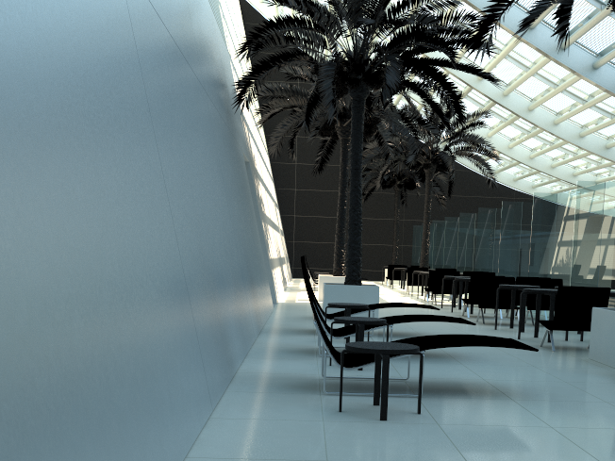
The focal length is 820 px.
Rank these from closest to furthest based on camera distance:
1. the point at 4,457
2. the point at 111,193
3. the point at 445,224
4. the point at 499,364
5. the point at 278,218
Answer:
1. the point at 4,457
2. the point at 111,193
3. the point at 499,364
4. the point at 445,224
5. the point at 278,218

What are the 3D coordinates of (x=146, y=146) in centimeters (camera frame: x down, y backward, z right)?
(-53, -552, -104)

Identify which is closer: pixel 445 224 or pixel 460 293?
pixel 460 293

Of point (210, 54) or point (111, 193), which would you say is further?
point (210, 54)

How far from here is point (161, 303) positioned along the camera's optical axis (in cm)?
485

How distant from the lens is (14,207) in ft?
8.89

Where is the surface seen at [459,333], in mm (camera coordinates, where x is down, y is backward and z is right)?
(1638, -13031, 2444)

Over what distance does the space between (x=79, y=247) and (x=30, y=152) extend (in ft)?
1.60

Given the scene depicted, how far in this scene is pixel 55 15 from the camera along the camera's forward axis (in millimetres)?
3845

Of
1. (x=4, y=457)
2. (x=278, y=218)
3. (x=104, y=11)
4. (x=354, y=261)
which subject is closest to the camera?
(x=4, y=457)

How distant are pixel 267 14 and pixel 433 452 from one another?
36735 millimetres

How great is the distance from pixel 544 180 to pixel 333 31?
2557 centimetres

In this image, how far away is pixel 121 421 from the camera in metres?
3.37

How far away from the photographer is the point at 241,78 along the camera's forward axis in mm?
14954

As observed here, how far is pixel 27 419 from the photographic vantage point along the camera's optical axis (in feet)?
7.79

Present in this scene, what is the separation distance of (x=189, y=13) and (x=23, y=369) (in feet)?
29.9

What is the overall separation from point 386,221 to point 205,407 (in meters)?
34.8

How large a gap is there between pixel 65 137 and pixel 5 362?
4.73 ft

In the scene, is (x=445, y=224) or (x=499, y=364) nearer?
(x=499, y=364)

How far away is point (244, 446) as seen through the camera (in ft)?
16.0

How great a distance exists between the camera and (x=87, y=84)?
4.18m

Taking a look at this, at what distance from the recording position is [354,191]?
1537 cm

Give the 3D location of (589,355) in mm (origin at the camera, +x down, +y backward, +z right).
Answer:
(1549, -10023, 3514)
